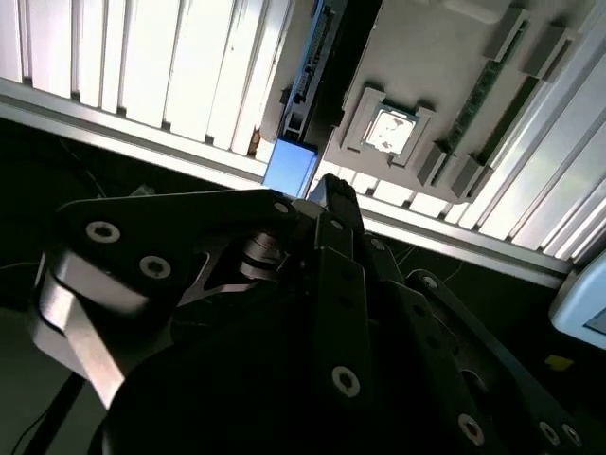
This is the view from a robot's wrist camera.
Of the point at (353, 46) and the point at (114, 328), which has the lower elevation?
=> It's the point at (353, 46).
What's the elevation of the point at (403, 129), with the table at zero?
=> It's 2.0 centimetres up.
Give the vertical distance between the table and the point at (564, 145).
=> It's 0.0 centimetres up.
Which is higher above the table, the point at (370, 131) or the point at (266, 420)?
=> It's the point at (266, 420).
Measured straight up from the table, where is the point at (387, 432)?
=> It's 29.2 centimetres up.
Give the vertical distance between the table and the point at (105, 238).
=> Its height is 27.0 centimetres.
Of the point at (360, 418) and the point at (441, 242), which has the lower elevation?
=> It's the point at (441, 242).
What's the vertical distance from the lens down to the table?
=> The camera is at 33.0 centimetres.
